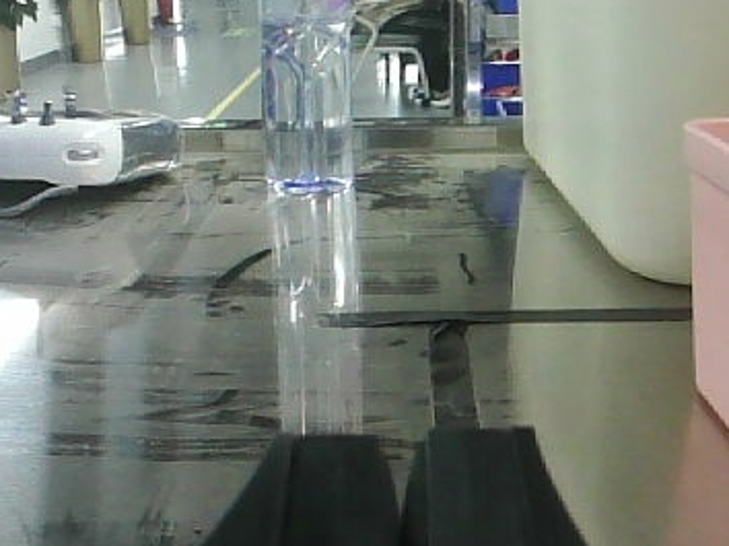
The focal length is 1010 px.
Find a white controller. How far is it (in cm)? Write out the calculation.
Location: (36, 149)
Edges: (30, 181), (33, 115)
Size in the image = √((33 - 30)² + (181 - 115)²) = 66 px
True size ≈ 4.1 cm
Depth = focal length · true size / size in the image = 1010 · 4.1 / 66 = 62.7 cm
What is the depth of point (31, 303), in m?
0.472
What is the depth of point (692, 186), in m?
0.360
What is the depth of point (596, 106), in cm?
50.9
